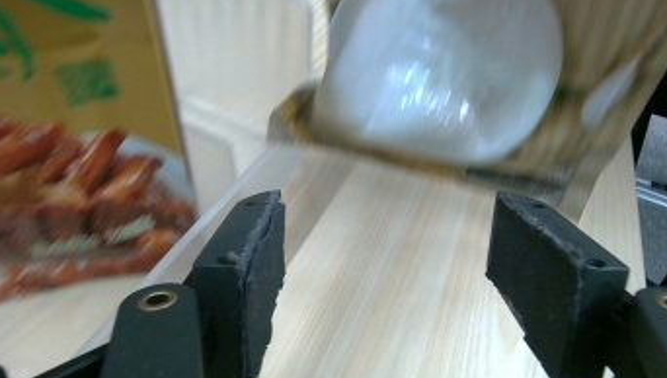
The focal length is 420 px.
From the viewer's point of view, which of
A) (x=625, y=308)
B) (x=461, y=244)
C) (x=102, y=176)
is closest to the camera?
(x=625, y=308)

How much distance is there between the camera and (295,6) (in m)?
0.23

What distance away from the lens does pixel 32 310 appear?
0.19 metres

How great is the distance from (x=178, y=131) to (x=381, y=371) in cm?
13.0

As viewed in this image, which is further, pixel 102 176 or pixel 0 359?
pixel 0 359

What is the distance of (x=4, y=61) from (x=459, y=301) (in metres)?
0.20

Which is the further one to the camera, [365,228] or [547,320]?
[365,228]

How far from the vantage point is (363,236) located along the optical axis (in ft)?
0.77

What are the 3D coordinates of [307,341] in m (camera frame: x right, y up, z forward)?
(-0.012, -0.069, 0.191)

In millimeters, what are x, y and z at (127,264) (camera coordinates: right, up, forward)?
(-91, -33, 190)

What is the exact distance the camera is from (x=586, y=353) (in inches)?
2.80

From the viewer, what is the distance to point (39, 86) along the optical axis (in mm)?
125

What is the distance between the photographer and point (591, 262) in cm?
6.9

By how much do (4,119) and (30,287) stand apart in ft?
0.31

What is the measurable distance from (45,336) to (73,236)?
52 millimetres

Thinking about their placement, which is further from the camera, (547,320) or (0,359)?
(0,359)

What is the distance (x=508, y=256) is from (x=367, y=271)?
0.13 meters

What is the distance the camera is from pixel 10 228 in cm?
15.5

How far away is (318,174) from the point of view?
0.27m

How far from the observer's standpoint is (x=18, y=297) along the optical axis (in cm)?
19.0

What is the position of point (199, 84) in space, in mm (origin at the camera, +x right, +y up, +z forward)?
(-89, 70, 289)

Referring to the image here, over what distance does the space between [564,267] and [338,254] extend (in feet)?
0.52

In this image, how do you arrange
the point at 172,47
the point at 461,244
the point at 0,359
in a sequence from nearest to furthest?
the point at 0,359 → the point at 461,244 → the point at 172,47
